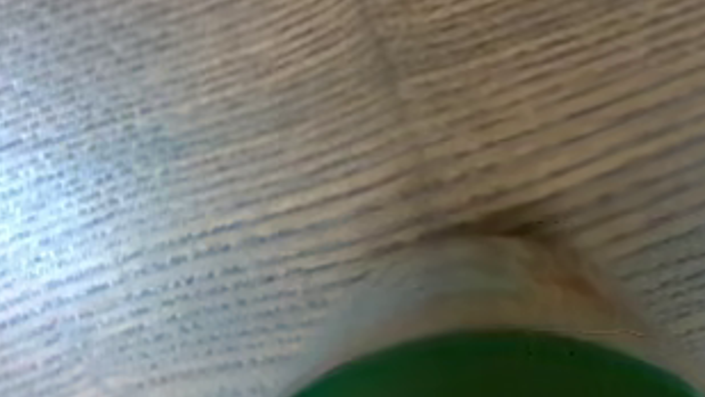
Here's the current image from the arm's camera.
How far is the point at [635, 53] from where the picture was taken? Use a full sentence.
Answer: The range from the camera to the point at [635, 53] is 0.128 m.
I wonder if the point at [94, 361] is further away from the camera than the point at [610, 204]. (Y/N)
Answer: Y
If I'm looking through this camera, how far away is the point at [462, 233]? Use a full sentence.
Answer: The point at [462, 233] is at a depth of 0.141 m.
